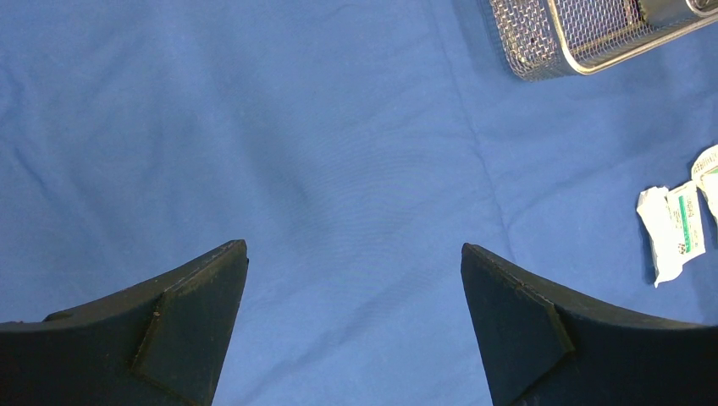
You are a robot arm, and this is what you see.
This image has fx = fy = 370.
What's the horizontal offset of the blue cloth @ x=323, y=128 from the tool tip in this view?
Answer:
2.6 centimetres left or so.
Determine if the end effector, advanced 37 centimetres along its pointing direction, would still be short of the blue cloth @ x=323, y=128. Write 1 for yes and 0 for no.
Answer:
0
